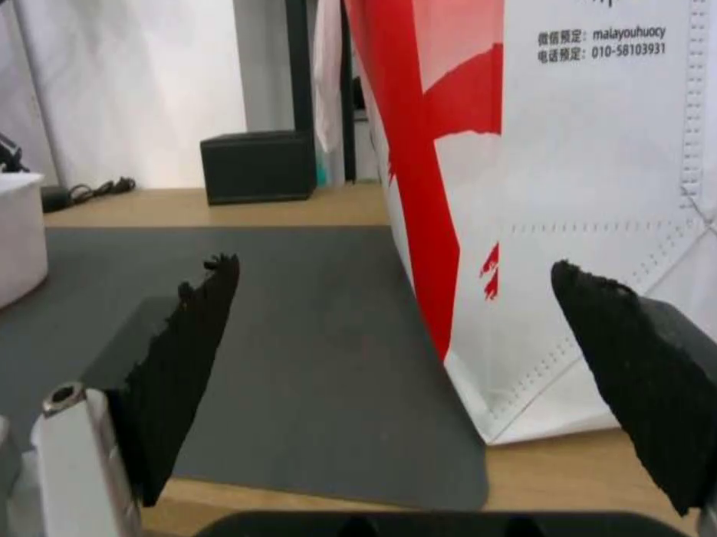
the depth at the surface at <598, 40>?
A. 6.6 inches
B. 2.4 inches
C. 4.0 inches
A. 6.6 inches
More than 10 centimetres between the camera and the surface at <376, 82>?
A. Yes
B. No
A. Yes
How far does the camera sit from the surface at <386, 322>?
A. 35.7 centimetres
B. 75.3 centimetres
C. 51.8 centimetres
A. 35.7 centimetres
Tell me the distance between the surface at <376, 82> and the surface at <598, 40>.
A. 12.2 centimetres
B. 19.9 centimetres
A. 12.2 centimetres
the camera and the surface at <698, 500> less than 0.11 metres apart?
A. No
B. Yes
B. Yes
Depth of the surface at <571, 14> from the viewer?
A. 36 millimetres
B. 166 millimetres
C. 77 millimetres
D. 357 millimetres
B. 166 millimetres
